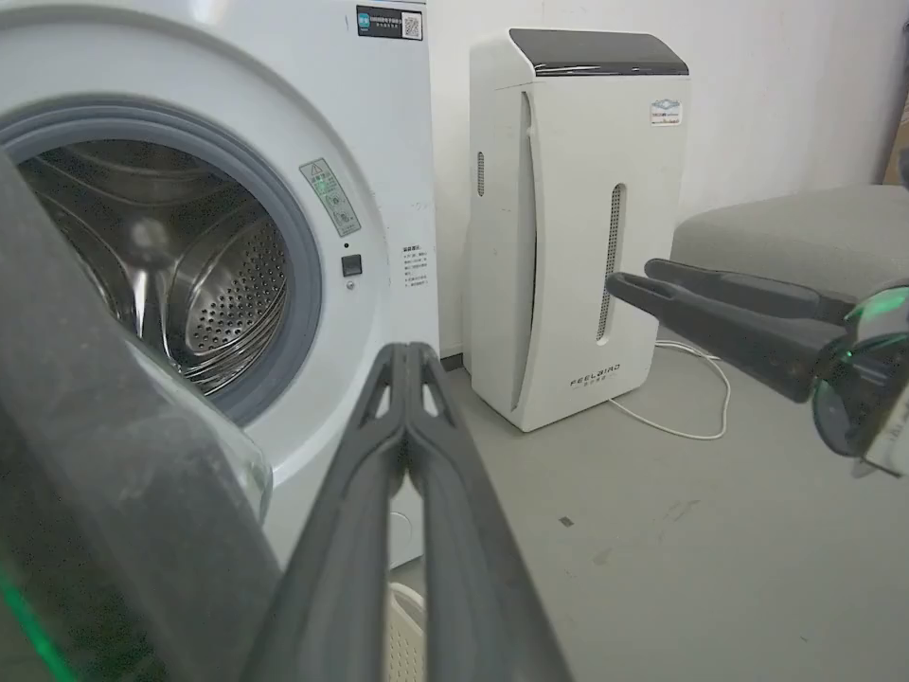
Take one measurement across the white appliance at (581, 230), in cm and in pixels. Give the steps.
Real size ~ 38.9 cm
Edge pixels: (470, 228), (671, 233)
Size in the image = sqrt((671 - 470)**2 + (233 - 228)**2) = 201 px
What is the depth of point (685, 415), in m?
1.000
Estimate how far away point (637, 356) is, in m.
1.029
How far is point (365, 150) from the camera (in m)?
0.449
